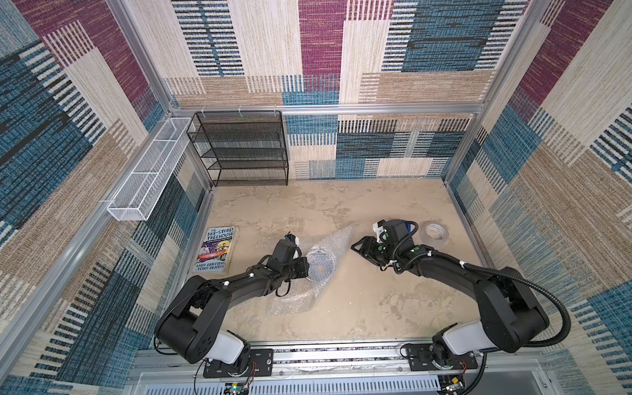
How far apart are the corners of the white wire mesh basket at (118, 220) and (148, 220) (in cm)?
7.6
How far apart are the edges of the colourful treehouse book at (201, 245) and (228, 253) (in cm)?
12.1
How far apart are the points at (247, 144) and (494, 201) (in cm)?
103.0
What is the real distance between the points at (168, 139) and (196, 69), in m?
0.267
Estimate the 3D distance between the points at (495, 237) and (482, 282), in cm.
58.7
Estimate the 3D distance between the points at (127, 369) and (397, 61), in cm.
127.6
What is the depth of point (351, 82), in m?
0.899
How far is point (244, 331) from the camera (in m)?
0.816
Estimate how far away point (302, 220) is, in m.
1.086
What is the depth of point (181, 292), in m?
0.472
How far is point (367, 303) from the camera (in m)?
0.865
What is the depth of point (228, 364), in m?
0.614
